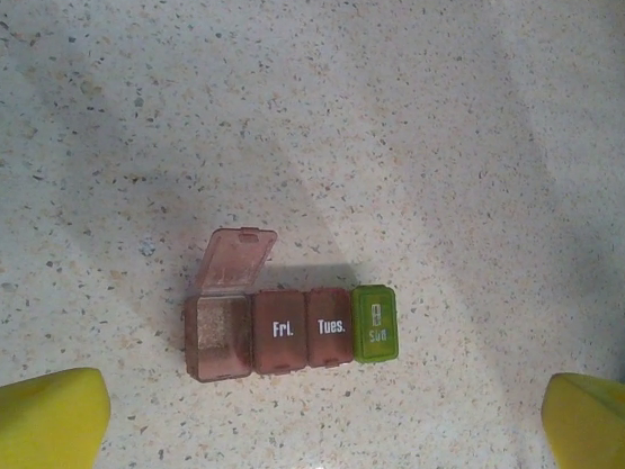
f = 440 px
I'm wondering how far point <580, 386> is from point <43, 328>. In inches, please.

about 7.5 inches

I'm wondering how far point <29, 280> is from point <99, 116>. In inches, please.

about 3.2 inches

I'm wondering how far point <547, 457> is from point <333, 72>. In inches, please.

about 12.9 inches

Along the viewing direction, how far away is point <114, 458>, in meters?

about 0.188 meters

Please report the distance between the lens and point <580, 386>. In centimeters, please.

about 8.2 centimeters

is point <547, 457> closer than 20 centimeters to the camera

no

